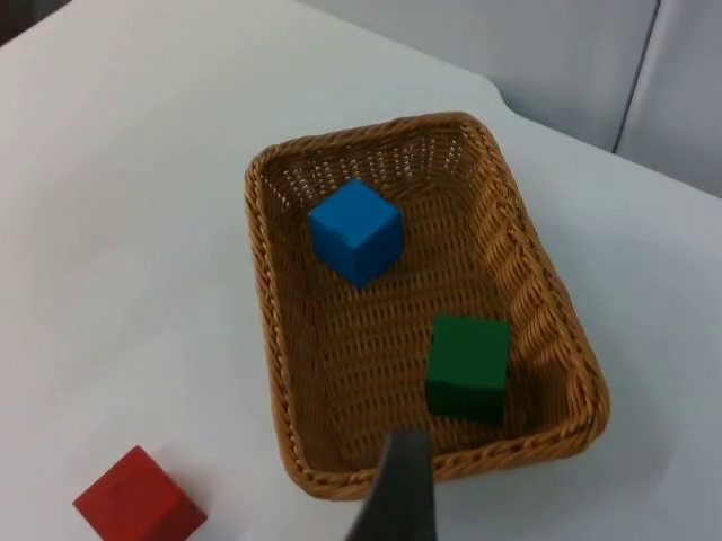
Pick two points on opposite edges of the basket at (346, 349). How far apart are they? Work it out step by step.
Physical span ≈ 19.5 cm
Opposite edges: (264, 330), (555, 273)
Span in the image = √((555 − 264)² + (330 − 273)²) = 297 px
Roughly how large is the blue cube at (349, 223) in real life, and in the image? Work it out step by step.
Physical span ≈ 6.9 cm
Opposite edges: (328, 198), (386, 267)
Span in the image = √((386 − 328)² + (267 − 198)²) = 90 px
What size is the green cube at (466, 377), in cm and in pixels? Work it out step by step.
Physical span ≈ 6.5 cm
Opposite edges: (461, 417), (474, 319)
Span in the image = √((474 − 461)² + (417 − 319)²) = 99 px
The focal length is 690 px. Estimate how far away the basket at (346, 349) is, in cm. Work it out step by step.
Distance from the camera = focal length × physical span ÷ span in the image = 690 × 19.5 ÷ 297 = 45.3 cm
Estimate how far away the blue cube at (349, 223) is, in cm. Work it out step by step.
Distance from the camera = focal length × physical span ÷ span in the image = 690 × 6.9 ÷ 90 = 52.9 cm
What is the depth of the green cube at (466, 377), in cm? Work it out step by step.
Distance from the camera = focal length × physical span ÷ span in the image = 690 × 6.5 ÷ 99 = 45.3 cm
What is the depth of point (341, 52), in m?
0.708
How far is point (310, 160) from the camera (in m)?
0.550
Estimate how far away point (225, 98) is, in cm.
68.2
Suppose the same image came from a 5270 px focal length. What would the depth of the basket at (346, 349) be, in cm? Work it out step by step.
Distance from the camera = focal length × physical span ÷ span in the image = 5270 × 19.5 ÷ 297 = 346.0 cm
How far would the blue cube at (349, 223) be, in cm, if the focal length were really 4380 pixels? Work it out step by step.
Distance from the camera = focal length × physical span ÷ span in the image = 4380 × 6.9 ÷ 90 = 335.8 cm
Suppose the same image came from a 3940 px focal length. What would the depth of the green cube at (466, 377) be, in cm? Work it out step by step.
Distance from the camera = focal length × physical span ÷ span in the image = 3940 × 6.5 ÷ 99 = 258.7 cm
